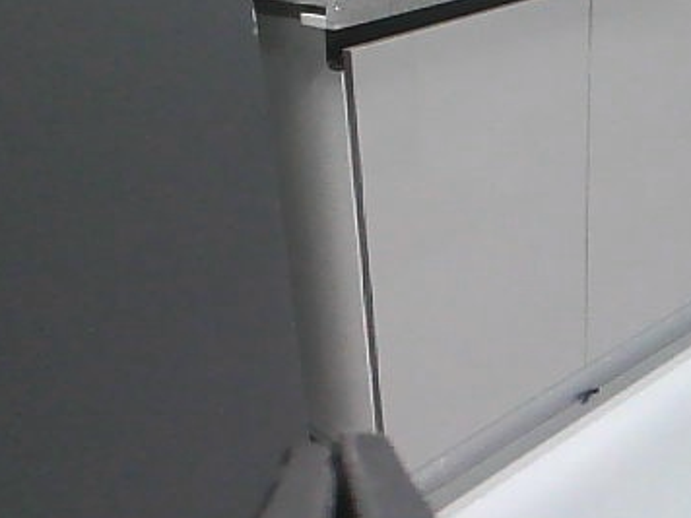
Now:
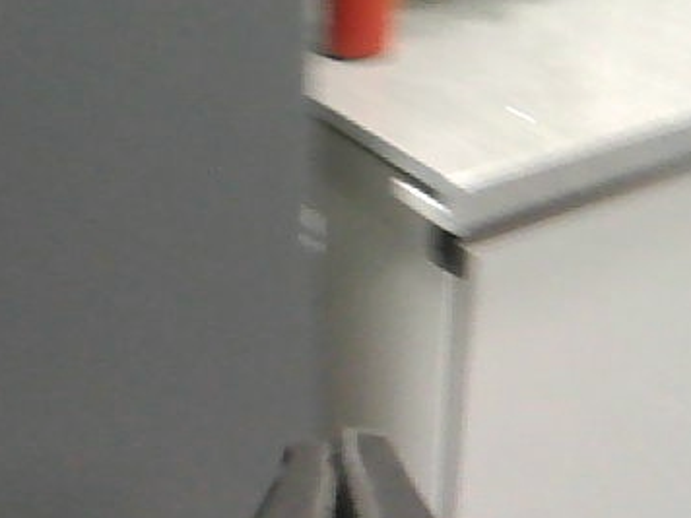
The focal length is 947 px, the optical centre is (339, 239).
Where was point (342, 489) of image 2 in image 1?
on the gripper
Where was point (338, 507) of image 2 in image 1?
on the gripper
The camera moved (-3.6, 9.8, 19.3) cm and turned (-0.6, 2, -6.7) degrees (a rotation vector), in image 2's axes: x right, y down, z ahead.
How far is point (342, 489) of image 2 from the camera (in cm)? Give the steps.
Match in image 1: it moves with the camera, so can't triangulate
Estimated depth: about 10.0 cm
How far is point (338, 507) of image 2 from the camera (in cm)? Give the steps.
Match in image 1: it moves with the camera, so can't triangulate
Estimated depth: about 9.8 cm
